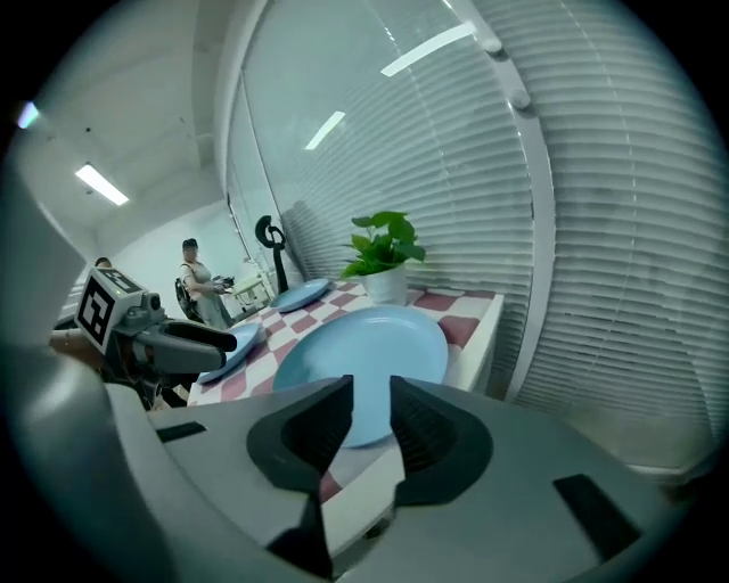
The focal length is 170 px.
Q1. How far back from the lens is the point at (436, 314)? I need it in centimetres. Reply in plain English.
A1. The camera is separated from the point at (436, 314) by 30.2 centimetres.

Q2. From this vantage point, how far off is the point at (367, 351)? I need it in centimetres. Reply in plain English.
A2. Seen from the camera, the point at (367, 351) lies at a depth of 26.7 centimetres.

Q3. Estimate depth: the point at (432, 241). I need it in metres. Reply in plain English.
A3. The point at (432, 241) is at a depth of 0.376 metres.

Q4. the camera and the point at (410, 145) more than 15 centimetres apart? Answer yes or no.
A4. Yes

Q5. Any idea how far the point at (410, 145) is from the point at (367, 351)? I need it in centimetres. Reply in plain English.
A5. Straight-line distance, the point at (410, 145) to the point at (367, 351): 41.9 centimetres.

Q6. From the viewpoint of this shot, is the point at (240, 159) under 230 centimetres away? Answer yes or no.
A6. Yes

